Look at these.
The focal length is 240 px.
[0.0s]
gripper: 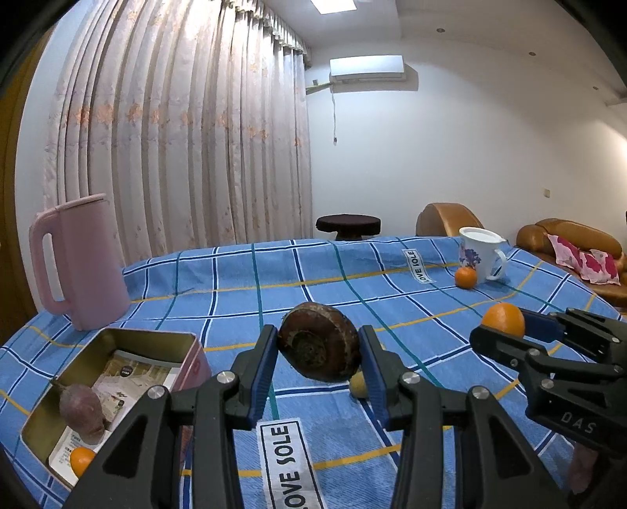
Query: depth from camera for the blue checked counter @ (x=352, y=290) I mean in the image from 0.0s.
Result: about 15.9 inches
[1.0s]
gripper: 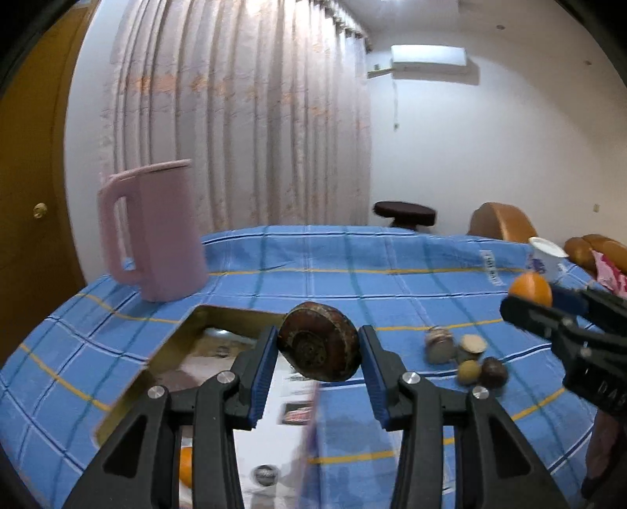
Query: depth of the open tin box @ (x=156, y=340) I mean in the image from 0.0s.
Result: about 8.4 inches
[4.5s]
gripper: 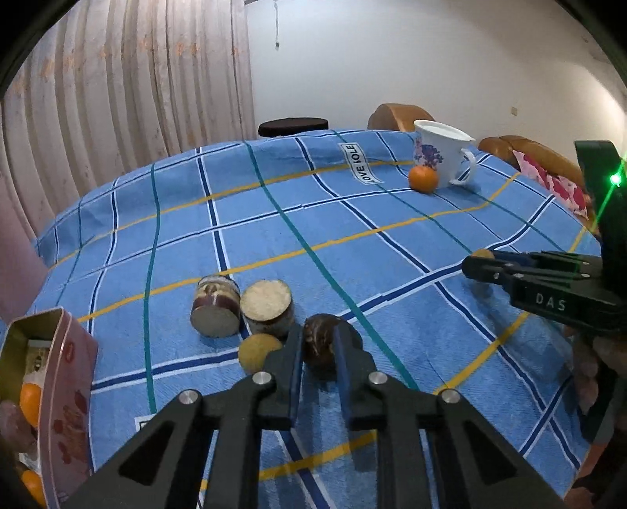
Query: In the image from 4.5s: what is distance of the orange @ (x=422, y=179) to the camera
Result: about 12.3 inches
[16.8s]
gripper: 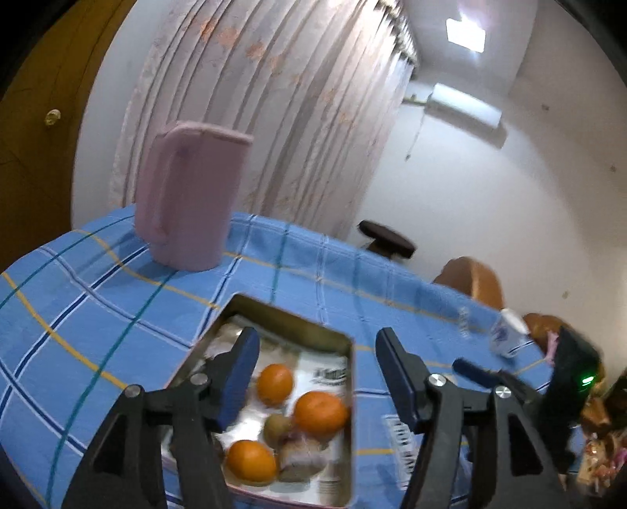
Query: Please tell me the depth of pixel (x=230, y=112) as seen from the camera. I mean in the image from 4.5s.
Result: about 66.3 inches
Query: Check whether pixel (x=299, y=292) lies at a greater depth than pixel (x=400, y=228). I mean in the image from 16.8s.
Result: no
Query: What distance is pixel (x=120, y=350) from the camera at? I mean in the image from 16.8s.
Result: about 6.6 inches
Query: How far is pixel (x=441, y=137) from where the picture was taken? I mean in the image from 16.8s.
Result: about 84.0 inches
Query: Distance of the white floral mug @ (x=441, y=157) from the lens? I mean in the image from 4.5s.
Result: about 12.0 inches
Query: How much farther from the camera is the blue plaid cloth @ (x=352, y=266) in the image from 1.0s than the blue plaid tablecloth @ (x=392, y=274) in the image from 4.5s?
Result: 9.4 inches
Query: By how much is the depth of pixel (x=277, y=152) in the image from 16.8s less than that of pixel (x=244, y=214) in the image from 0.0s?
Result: 14.6 inches
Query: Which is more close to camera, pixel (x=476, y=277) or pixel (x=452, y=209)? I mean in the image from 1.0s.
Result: pixel (x=476, y=277)
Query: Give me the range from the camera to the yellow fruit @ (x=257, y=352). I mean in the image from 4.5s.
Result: about 4.9 inches
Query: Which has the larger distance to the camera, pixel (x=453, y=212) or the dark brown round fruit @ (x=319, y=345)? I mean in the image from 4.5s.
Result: pixel (x=453, y=212)
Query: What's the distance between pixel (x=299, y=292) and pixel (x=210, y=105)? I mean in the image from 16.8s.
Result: about 35.6 inches
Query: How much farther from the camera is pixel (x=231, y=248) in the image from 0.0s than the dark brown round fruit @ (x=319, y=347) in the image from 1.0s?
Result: 13.7 inches
